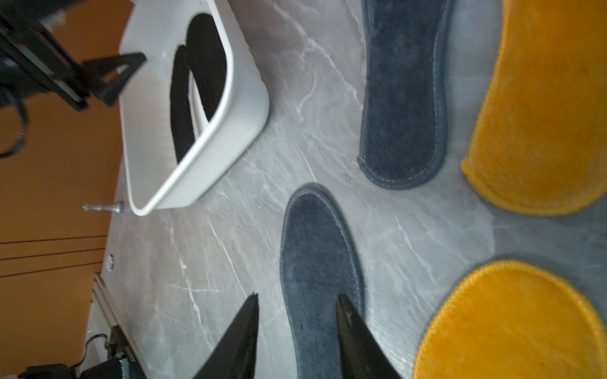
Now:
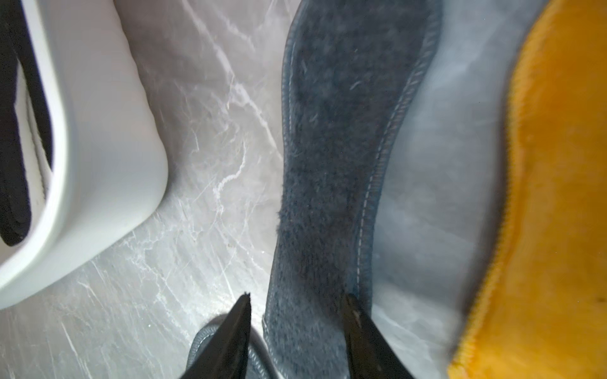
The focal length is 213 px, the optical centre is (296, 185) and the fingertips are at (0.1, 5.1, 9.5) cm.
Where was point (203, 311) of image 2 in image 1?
[292, 187]
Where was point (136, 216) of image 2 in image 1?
[253, 128]
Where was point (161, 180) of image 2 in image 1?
[265, 108]
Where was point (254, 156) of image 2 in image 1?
[321, 78]
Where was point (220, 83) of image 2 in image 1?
[298, 43]
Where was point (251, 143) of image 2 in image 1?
[319, 71]
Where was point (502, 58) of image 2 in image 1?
out of view
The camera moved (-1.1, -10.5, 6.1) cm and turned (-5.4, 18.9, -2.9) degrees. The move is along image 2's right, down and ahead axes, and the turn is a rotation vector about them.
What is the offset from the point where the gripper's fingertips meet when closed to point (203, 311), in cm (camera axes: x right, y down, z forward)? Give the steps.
Match in image 1: (292, 187)
Lens distortion: small
Corrected for the turn = (292, 187) rotated by (5.4, -18.9, 2.9) degrees = (219, 164)
Shift in y = 164 - 311 = -147 px
Pixels from centre = 164 - 185 = -21 px
Depth = (focal length · move down - pixels from centre · move ahead) / shift = (213 · (-10.5) - (-21) · 6.1) / (-147) = (-2236.5 - (-128.1)) / (-147) = -2108.4 / (-147) = 14.3 cm
Right of the camera ≈ -6.3 cm
Down from the camera ≈ 7.9 cm
Offset = (right, down, depth) - fingertips = (-6.3, 7.9, 14.3) - (0.1, 5.1, 9.5) = (-6.4, 2.8, 4.8) cm
Would the fingertips close on that exact spot? no
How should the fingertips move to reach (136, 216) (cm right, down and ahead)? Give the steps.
Match in image 1: (253, 128)
Lens distortion: small
Corrected for the turn = (253, 128) rotated by (5.4, -18.9, 2.9) degrees = (173, 92)
Shift in y = 92 - 216 = -124 px
Pixels from centre = 92 - 185 = -93 px
Depth = (focal length · move down - pixels from centre · move ahead) / shift = (213 · (-10.5) - (-93) · 6.1) / (-124) = (-2236.5 - (-567.3)) / (-124) = -1669.2 / (-124) = 13.5 cm
Right of the camera = (x - centre x) · depth / focal length = (136 - 296) · 13.5 / 213 = -10.1 cm
Down from the camera = (y - centre y) · depth / focal length = (216 - 185) · 13.5 / 213 = 2.0 cm
Offset = (right, down, depth) - fingertips = (-10.1, 2.0, 13.5) - (0.1, 5.1, 9.5) = (-10.2, -3.1, 4.0) cm
Would the fingertips close on that exact spot? no
